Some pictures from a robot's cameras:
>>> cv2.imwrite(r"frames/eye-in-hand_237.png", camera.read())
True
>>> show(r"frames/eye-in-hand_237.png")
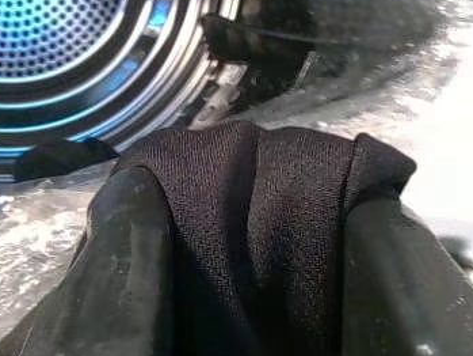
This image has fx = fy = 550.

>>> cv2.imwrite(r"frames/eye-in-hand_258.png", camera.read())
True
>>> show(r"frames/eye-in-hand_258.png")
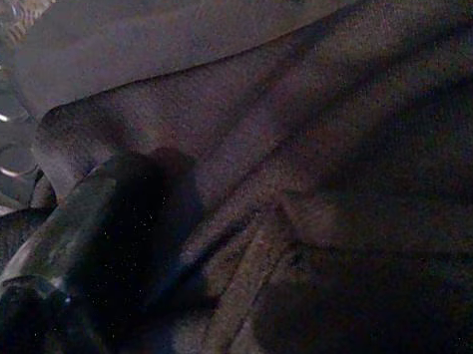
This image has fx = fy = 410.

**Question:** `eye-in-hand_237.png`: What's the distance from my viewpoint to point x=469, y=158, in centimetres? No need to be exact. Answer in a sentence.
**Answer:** I'd say 25 cm.

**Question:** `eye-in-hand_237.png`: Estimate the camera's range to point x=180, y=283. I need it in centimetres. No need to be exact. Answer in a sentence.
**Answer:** It's about 8 cm away.

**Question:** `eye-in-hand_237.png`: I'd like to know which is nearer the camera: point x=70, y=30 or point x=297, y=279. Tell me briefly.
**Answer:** Point x=297, y=279.

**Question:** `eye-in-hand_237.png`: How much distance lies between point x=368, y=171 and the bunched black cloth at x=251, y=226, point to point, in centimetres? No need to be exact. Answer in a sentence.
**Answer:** I get 2 cm.

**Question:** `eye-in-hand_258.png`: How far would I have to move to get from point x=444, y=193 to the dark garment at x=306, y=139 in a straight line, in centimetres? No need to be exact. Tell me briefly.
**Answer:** Close to 3 cm.

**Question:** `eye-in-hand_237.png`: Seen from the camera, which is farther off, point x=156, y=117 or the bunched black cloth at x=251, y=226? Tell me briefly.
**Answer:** Point x=156, y=117, by depth.

